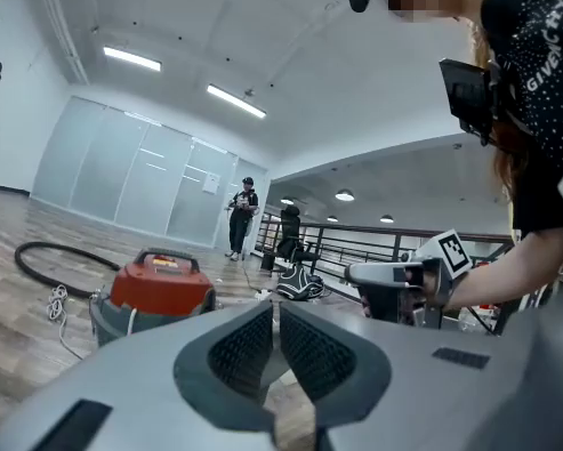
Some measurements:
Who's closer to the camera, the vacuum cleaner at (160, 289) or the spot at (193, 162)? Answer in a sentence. The vacuum cleaner at (160, 289) and the spot at (193, 162) differ in depth, and the closer of them is the vacuum cleaner at (160, 289).
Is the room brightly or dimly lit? The room is brightly lit.
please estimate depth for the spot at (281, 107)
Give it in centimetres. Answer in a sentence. From where the picture was taken, the spot at (281, 107) is about 397cm away.
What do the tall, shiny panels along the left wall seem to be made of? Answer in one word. Glass
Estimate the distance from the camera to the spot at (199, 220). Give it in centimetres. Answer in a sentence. Relative to the camera, the spot at (199, 220) sits at a depth of 394cm.
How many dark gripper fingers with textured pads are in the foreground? Two fingers
